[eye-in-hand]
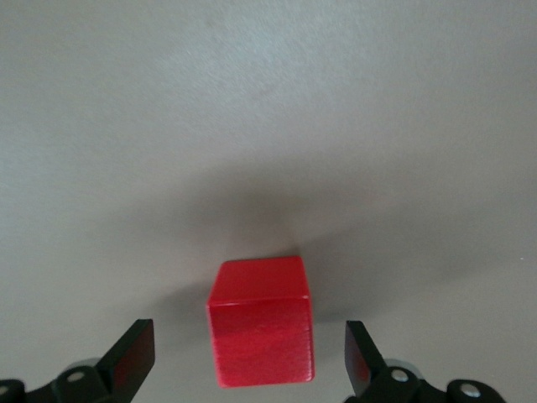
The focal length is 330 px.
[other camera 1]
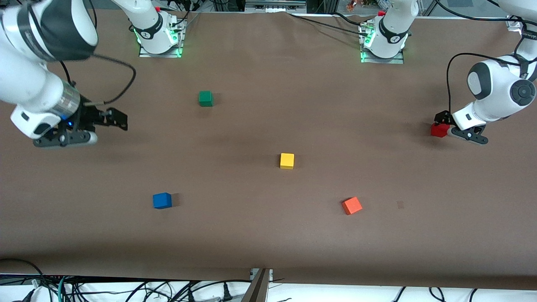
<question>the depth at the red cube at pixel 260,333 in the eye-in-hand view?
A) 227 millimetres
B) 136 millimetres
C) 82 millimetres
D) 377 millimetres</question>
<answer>B) 136 millimetres</answer>
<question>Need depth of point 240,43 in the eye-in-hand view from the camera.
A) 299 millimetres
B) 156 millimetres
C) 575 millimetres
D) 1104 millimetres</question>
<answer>B) 156 millimetres</answer>
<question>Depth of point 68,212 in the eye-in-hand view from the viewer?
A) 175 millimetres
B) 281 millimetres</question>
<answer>A) 175 millimetres</answer>
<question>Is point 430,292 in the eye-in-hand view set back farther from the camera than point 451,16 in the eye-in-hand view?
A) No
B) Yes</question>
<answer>B) Yes</answer>
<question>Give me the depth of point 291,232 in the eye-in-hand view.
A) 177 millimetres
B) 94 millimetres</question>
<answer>A) 177 millimetres</answer>
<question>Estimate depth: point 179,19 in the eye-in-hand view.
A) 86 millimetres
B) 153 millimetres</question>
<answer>B) 153 millimetres</answer>
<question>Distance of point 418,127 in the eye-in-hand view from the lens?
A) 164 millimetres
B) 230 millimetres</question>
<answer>A) 164 millimetres</answer>
